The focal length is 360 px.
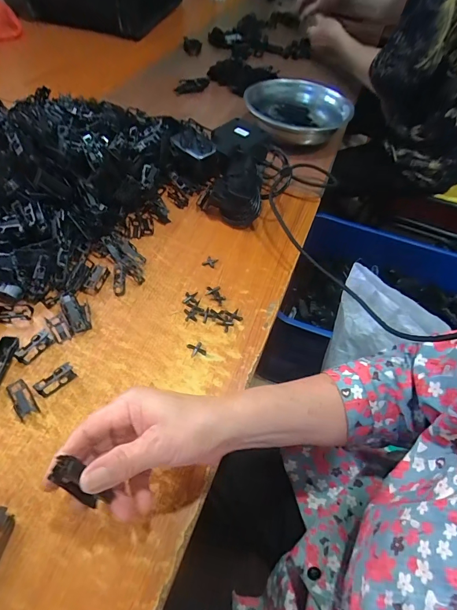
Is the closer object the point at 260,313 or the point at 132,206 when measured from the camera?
the point at 260,313

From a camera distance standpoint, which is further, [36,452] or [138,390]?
[36,452]

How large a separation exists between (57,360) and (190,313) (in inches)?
6.21

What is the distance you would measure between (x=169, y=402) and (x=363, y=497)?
25.3 centimetres

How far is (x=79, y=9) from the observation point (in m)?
1.146

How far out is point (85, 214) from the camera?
47.4 centimetres

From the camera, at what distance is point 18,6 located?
103.2 centimetres

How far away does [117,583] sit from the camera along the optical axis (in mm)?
285

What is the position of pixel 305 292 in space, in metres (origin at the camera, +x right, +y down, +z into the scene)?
(0.215, -0.035, 1.000)

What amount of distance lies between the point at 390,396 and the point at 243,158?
376mm

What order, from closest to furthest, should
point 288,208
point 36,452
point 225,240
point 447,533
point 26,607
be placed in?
point 447,533 < point 26,607 < point 36,452 < point 225,240 < point 288,208

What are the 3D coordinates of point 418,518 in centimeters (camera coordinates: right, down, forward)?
(12.8, 14.4, 24.1)

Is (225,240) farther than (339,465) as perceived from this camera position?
Yes

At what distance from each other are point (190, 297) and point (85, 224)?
0.172 metres

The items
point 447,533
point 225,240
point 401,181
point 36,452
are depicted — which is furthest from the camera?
point 401,181

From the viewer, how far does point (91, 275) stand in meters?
0.461

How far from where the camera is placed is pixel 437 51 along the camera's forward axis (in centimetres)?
74.0

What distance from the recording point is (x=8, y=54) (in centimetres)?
97.5

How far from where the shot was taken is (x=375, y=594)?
24.4cm

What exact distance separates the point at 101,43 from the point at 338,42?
711 millimetres

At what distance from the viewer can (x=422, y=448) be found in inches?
12.57

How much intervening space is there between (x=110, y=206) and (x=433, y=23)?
0.799 m

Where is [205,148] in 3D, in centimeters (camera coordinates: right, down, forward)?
(-3.8, -25.2, 57.6)
